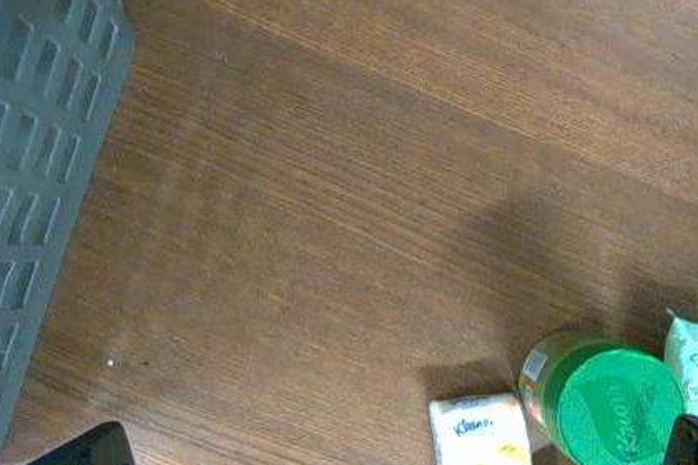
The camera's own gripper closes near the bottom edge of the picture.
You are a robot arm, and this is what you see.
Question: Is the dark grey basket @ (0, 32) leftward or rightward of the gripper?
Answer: left

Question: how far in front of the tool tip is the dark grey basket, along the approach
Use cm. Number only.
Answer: 16.4

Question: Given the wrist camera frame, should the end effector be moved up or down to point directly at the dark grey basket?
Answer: up

